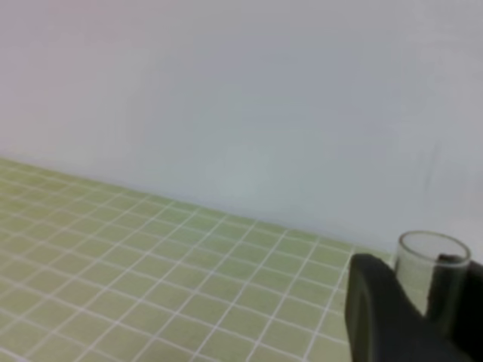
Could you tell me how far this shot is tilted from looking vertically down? around 65 deg
